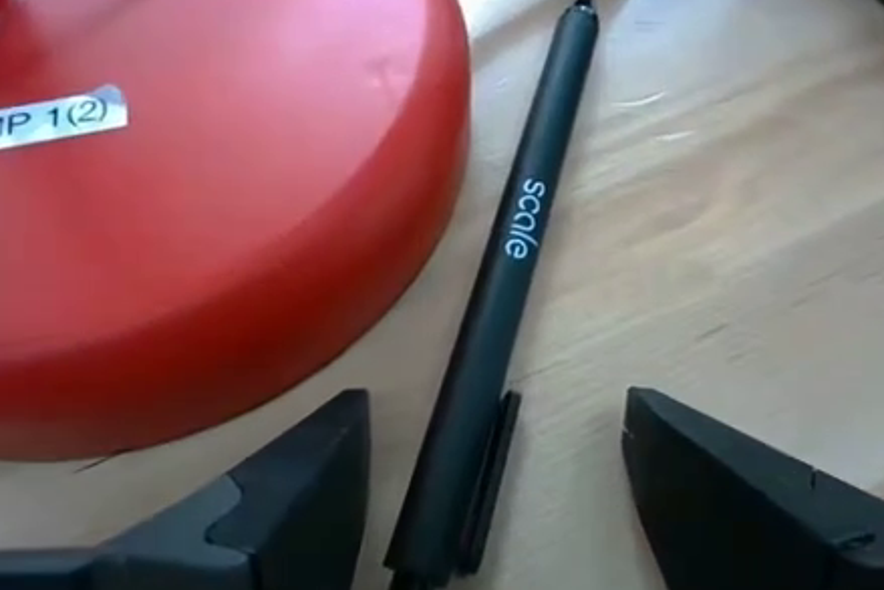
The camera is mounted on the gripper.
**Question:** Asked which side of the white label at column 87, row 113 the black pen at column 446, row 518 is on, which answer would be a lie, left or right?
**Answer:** left

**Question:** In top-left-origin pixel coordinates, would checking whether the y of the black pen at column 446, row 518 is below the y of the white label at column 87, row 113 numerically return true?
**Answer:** no

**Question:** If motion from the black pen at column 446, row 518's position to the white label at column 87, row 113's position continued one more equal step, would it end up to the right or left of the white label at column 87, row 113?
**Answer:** left

